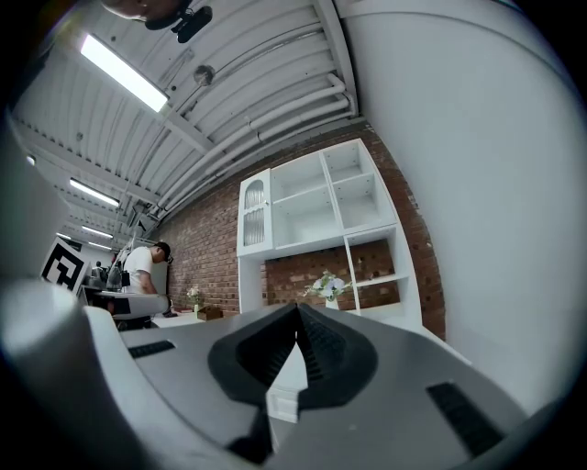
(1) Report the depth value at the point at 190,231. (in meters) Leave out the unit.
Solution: 1.865
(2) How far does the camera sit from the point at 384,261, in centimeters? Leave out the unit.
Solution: 81.2
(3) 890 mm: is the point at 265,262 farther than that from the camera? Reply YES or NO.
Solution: YES
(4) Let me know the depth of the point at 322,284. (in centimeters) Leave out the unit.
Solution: 70.2
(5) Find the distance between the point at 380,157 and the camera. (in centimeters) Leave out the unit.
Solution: 102.0
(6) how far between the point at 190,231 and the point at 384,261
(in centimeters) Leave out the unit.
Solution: 247.4
